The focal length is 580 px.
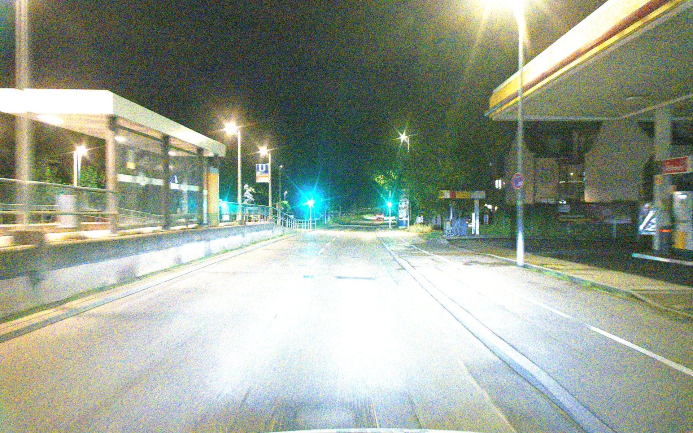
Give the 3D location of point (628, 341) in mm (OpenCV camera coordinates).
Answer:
(3109, 1384, 6564)

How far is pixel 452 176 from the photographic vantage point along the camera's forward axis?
33614 mm

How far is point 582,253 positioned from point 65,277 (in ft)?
60.3

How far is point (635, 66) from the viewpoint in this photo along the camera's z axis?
47.6 ft

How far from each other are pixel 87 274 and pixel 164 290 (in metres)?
1.78

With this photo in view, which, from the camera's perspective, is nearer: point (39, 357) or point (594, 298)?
point (39, 357)

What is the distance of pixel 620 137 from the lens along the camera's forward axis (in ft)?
124

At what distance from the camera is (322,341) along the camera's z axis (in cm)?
719

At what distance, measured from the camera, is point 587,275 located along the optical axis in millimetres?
14005

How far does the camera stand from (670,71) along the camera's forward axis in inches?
588

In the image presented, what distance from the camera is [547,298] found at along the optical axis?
10.1m

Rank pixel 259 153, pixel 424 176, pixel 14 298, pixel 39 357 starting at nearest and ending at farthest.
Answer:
1. pixel 39 357
2. pixel 14 298
3. pixel 424 176
4. pixel 259 153

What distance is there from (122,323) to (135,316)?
0.50 m

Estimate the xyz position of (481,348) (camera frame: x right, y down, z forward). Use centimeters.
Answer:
(154, 154, 696)

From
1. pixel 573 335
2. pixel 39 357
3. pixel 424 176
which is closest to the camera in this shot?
pixel 39 357

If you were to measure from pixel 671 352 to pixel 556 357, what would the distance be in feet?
4.06

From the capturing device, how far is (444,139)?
34.1m

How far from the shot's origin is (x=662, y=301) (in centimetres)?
953

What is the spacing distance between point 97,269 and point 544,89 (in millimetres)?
12620

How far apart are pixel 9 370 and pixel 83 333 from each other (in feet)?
5.68

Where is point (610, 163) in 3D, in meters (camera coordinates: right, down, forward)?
(17.35, -3.19, 39.09)

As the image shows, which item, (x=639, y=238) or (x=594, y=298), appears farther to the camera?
(x=639, y=238)

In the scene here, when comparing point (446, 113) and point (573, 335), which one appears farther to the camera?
point (446, 113)
